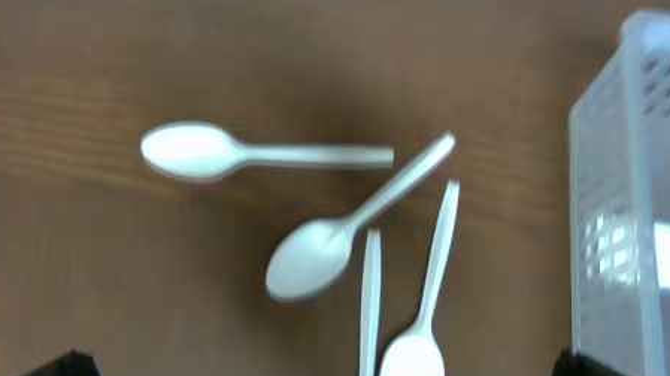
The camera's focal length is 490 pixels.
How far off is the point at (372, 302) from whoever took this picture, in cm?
30
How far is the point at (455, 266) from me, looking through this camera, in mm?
318
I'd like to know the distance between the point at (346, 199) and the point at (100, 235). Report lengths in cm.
16
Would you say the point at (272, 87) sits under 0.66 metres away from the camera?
yes
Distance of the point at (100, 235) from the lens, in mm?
304
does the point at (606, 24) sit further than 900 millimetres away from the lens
no
